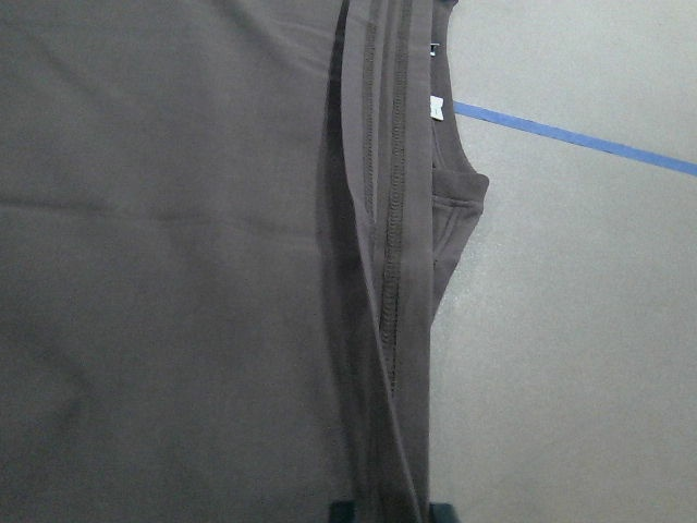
Measured from the camera, the farther of point [121, 399] and point [579, 398] is point [579, 398].
Point [321, 214] has a depth from the camera of 23.8 cm.
Point [68, 168] is at a depth of 22.5 cm.
Of point [170, 415] and point [560, 366], the one sitting further away is point [560, 366].
In this image, the depth of point [308, 409] is roughly 19.1 cm.
